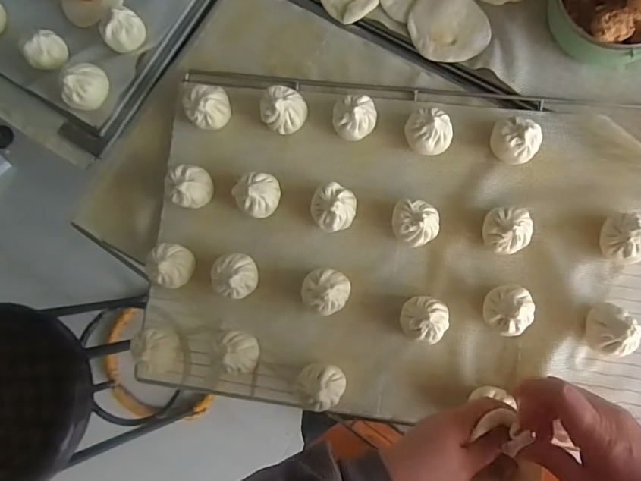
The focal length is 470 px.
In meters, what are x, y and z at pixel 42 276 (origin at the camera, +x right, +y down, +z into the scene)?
(-0.844, 0.110, 1.489)

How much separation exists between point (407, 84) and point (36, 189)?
4.712 ft

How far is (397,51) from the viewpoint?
582mm

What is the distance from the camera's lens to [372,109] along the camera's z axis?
1.783 feet

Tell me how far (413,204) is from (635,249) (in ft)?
0.775

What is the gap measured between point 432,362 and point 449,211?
0.176 m

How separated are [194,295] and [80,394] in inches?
16.48

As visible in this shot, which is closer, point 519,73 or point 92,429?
point 519,73

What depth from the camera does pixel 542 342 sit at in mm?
494

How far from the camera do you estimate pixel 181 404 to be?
130.8 centimetres

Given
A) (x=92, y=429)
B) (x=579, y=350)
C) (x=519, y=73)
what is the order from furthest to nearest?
(x=92, y=429)
(x=519, y=73)
(x=579, y=350)

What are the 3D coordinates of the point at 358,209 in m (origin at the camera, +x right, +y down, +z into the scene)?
(0.046, -0.037, 0.552)

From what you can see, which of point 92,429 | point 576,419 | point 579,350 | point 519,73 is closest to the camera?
point 576,419

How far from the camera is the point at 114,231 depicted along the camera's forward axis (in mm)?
619

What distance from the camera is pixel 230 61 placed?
2.011 feet

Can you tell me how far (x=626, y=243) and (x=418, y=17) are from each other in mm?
359

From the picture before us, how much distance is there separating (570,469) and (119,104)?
64.5 cm

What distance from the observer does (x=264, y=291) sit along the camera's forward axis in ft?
1.856

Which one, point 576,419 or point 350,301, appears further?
point 350,301

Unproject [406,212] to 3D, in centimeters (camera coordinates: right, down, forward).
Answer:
(9.7, -3.1, 51.4)

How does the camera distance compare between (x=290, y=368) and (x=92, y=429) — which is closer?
(x=290, y=368)

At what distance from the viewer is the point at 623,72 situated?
1.773ft

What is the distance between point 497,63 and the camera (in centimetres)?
55.3
